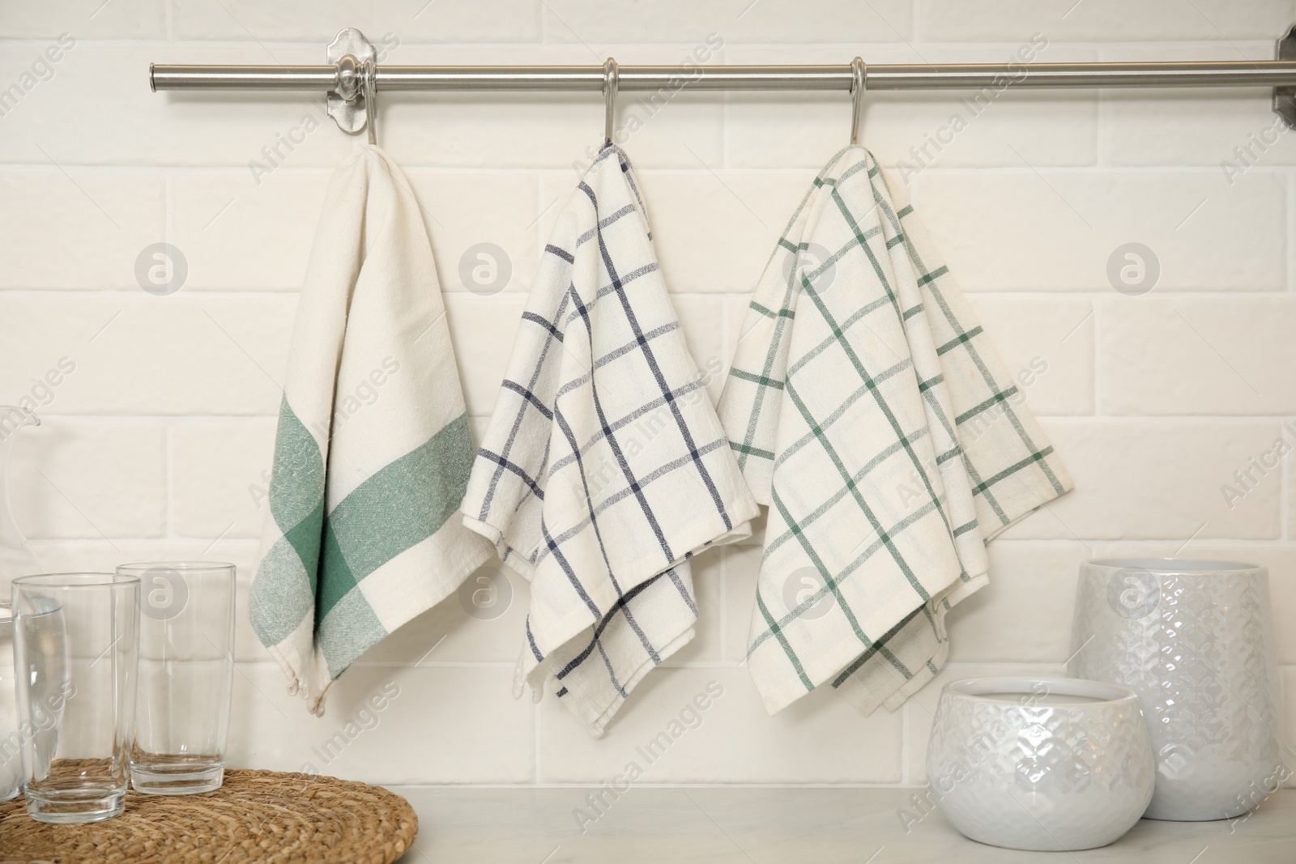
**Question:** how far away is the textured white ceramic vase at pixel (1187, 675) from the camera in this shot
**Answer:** Approximately 0.82 m

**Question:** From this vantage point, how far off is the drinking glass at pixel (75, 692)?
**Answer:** Approximately 0.80 m

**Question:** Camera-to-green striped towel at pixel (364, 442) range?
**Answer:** Approximately 0.84 m

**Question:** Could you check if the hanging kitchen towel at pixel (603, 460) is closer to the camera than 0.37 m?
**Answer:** No

